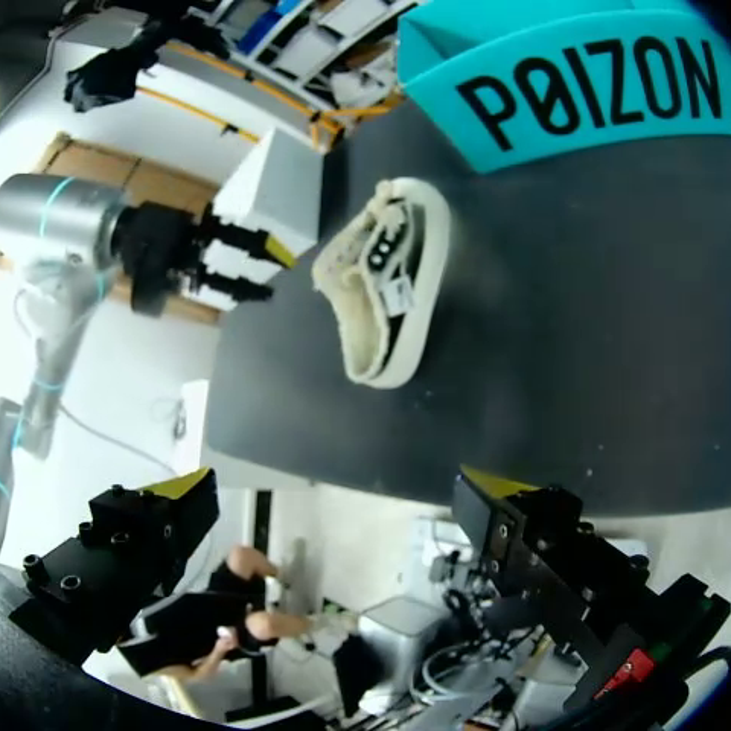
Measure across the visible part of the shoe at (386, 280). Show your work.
True size ≈ 14.3 cm
Edges: (314, 262), (438, 294)
Size in pixels = sqrt((438 - 314)^2 + (294 - 262)^2) = 128 px
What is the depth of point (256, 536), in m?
1.693
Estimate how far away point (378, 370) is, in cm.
32.4
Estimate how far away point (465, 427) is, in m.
0.283
